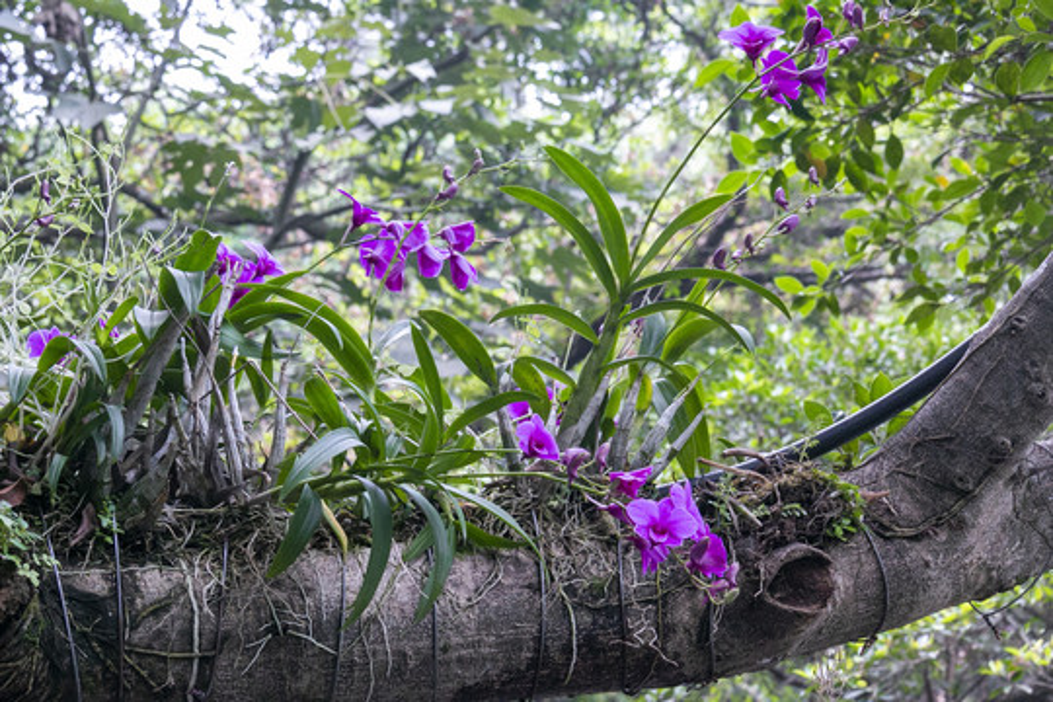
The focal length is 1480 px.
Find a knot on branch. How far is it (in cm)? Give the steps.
Pixel: (798, 580)
Edge pixels: (761, 570), (833, 589)
Size in the image = √((833 − 761)² + (589 − 570)²) = 74 px
Actual size ≈ 6.2 cm
Depth = focal length × actual size / size in the image = 1480 × 6.2 / 74 = 124.0 cm
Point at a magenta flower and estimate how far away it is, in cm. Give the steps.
Pixel: (662, 521)
Edge pixels: (626, 507), (693, 533)
Size in the image = √((693 − 626)² + (533 − 507)²) = 72 px
Actual size ≈ 5.6 cm
Depth = focal length × actual size / size in the image = 1480 × 5.6 / 72 = 115.1 cm
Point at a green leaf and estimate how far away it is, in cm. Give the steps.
Pixel: (710, 277)
Edge pixels: (636, 281), (784, 305)
Size in the image = √((784 − 636)² + (305 − 281)²) = 150 px
Actual size ≈ 12.6 cm
Depth = focal length × actual size / size in the image = 1480 × 12.6 / 150 = 124.3 cm
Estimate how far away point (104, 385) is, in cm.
114.0
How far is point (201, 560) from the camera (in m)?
1.130
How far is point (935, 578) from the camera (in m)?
1.285
